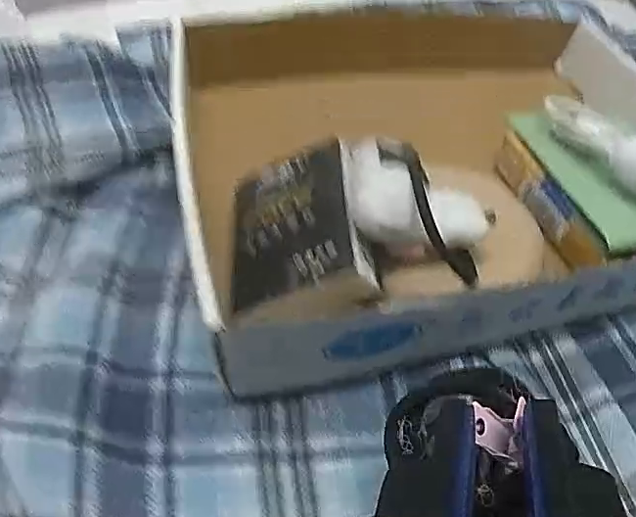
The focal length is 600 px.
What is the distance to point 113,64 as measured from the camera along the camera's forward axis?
0.28 metres

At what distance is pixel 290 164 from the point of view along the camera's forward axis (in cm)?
22.0

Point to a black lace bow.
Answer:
(495, 429)

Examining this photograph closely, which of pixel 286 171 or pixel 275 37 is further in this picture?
pixel 275 37

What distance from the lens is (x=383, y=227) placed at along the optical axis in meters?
0.18

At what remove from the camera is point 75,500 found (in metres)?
0.15

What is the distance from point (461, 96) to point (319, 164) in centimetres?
14.0

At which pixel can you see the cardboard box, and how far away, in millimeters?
[459, 321], 184 millimeters

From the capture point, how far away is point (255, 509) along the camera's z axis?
0.17 metres

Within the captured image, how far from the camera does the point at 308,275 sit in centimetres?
18.5

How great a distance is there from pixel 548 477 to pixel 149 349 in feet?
0.49

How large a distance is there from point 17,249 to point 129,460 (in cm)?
10.2

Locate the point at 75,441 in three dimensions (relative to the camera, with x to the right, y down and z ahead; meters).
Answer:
(-0.076, 0.052, 0.166)

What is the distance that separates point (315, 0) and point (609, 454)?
13.91 inches

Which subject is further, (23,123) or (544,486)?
(23,123)

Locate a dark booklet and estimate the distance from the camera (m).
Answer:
(297, 228), 0.198 m

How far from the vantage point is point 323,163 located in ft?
0.69

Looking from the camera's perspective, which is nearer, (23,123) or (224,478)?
(224,478)

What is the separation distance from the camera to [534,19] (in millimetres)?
314

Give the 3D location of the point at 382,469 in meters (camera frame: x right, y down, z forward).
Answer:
(0.017, 0.064, 0.176)
